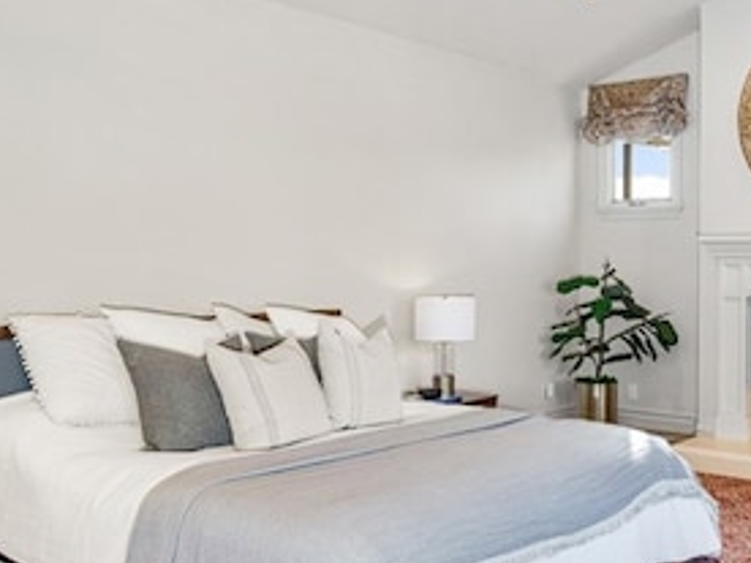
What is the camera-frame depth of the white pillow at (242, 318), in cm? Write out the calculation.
Edges: (213, 315), (275, 331)
Real size across the line of sight ≈ 28.0 cm
Size in pixels = sqrt((275 - 213)^2 + (331 - 315)^2) = 64 px
Focal length ≈ 920 px
Depth = focal length * real size / size in pixels = 920 * 28.0 / 64 = 402.5 cm
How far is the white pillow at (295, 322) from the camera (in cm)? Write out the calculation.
Edges: (264, 310), (322, 320)
Real size across the line of sight ≈ 28.0 cm
Size in pixels = sqrt((322 - 264)^2 + (320 - 310)^2) = 59 px
Depth = focal length * real size / size in pixels = 920 * 28.0 / 59 = 436.6 cm
